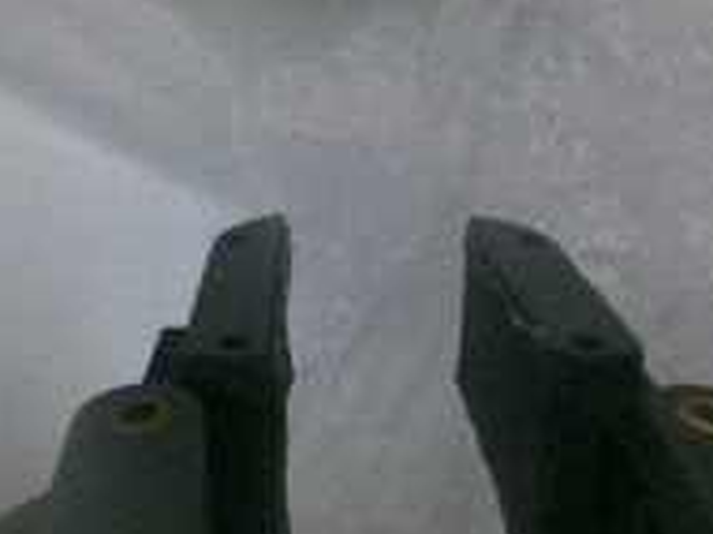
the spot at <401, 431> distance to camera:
0.146 meters
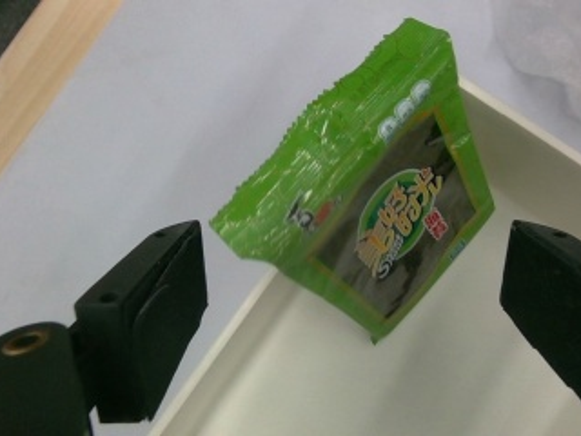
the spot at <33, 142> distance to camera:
0.290 meters
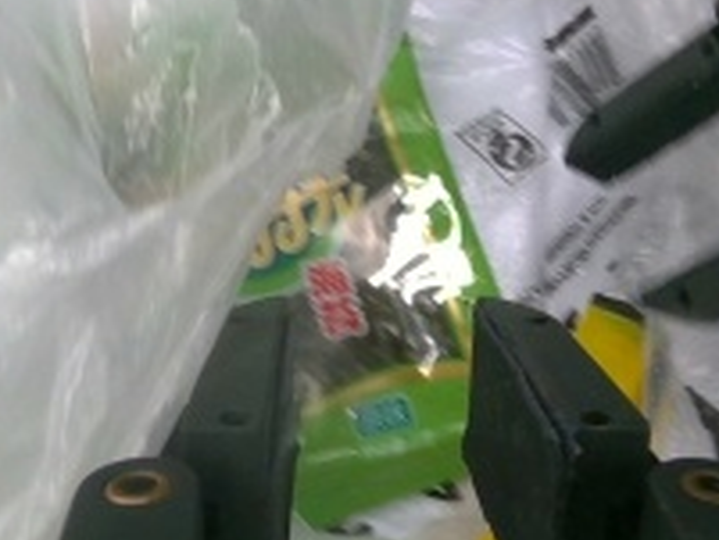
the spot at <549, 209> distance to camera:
0.217 meters
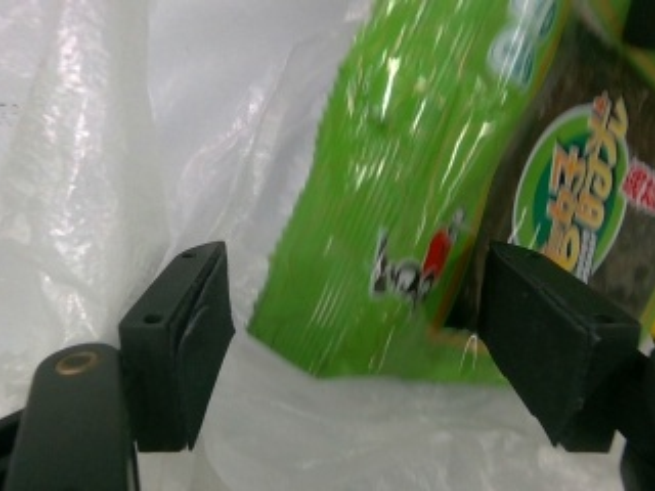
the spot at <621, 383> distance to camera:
0.070 meters
